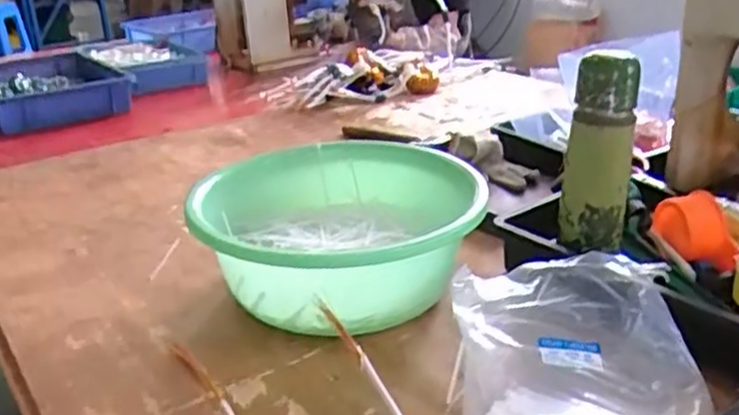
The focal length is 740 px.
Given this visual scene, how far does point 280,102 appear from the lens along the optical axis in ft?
4.96

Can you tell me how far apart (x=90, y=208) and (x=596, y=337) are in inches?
28.22

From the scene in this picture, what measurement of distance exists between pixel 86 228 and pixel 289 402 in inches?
18.77

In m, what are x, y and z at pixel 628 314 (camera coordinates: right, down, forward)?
(0.224, 0.093, 0.637)

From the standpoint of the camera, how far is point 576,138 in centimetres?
77.4

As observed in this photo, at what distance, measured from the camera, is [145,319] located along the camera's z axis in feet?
2.56

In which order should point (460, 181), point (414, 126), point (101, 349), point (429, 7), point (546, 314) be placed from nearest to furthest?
point (546, 314), point (101, 349), point (460, 181), point (414, 126), point (429, 7)

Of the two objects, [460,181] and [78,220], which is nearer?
[460,181]

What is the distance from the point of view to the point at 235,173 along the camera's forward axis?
83.8 cm

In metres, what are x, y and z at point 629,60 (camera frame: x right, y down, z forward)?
(0.262, -0.148, 0.741)

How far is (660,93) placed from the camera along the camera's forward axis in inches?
44.21

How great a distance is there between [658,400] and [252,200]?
49.2cm

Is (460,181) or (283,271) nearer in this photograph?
(283,271)

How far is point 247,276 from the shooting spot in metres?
0.70

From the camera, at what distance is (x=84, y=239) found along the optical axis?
95.4cm

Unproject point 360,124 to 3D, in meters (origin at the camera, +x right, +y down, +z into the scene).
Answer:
(-0.018, -0.161, 1.419)

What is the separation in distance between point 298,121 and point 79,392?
2.710 ft

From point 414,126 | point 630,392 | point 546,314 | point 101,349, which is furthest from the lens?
point 414,126

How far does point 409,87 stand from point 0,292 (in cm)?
97.1

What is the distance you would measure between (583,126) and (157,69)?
1.21m

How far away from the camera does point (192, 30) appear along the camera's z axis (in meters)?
2.15

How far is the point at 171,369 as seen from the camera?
0.69m

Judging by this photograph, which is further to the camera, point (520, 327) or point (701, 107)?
point (701, 107)
